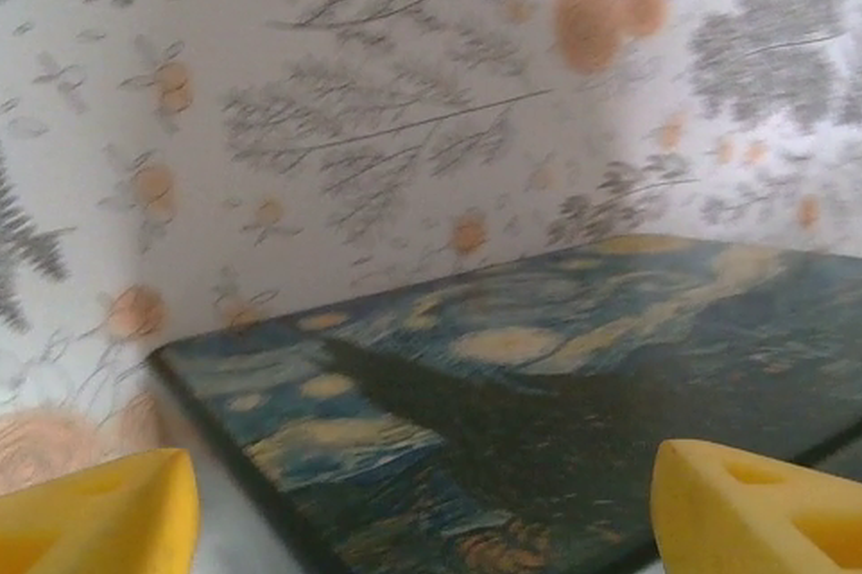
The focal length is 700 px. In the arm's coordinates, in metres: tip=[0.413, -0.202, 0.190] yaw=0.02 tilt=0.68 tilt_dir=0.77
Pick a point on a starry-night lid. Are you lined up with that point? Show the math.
Starry-night lid: at (549, 391)
Going straight down, the gripper lands at: (168, 321)
Error right in the image: about 0.068 m
Error up in the image: about -0.009 m
Image right, in the arm's axes = (cos(yaw), sin(yaw)) = (cos(0.02), sin(0.02)) = (1.000, 0.020)
Image up, in the arm's axes = (-sin(yaw), cos(yaw)) = (-0.020, 1.000)
Move = error right * image right + error up * image up = 0.068 * (1.000, 0.020) + (-0.009) * (-0.020, 1.000) = (0.068, -0.008) m
Target = tip + move = (0.413, -0.202) + (0.068, -0.008) = (0.481, -0.210) m
Length of the move = sqrt(0.068^2 + (-0.008)^2) = 0.068 m
Lined up (within 0.02 m)? 0.068 >= 0.02, so no
